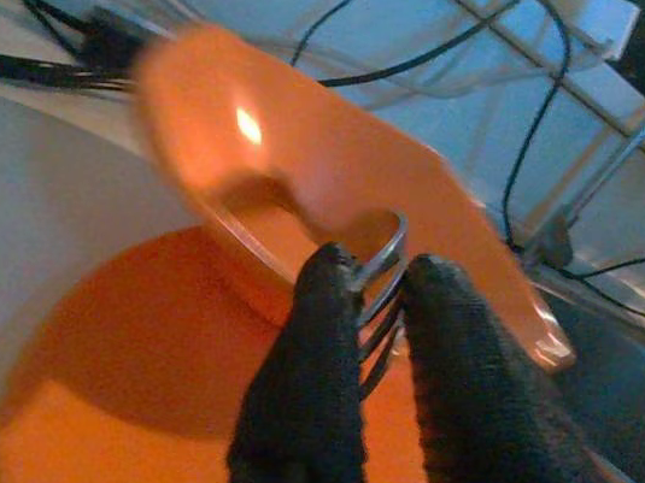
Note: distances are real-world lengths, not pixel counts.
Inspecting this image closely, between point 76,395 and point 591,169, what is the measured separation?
60.2 centimetres

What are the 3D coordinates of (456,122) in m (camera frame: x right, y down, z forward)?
(0.142, -0.127, 0.514)

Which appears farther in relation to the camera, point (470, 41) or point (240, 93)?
point (470, 41)

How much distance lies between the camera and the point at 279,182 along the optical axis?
10.17 inches

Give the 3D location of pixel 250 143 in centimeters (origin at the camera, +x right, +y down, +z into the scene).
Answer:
(-3.6, -4.9, 24.6)

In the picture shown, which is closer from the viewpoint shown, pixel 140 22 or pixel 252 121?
pixel 252 121

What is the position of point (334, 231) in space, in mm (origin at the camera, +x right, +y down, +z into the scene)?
(6, -5, 262)

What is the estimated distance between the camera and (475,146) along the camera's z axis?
0.534 m

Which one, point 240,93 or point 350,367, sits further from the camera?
point 240,93

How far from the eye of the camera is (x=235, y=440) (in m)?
0.062

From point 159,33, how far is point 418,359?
1.381 feet

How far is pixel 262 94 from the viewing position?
0.245m

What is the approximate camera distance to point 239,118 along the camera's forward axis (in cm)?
24.0

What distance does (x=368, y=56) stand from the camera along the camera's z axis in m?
0.457

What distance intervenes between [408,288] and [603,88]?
0.528m

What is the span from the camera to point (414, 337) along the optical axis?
0.081 meters

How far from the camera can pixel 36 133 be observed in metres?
0.237

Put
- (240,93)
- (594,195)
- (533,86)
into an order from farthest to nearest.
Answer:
(594,195) → (533,86) → (240,93)

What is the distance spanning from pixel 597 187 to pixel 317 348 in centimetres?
57.8

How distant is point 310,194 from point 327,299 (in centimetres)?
18.6

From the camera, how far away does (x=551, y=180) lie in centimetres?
57.4

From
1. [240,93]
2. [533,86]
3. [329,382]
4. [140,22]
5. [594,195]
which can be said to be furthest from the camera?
[594,195]

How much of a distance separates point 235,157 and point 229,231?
106 mm
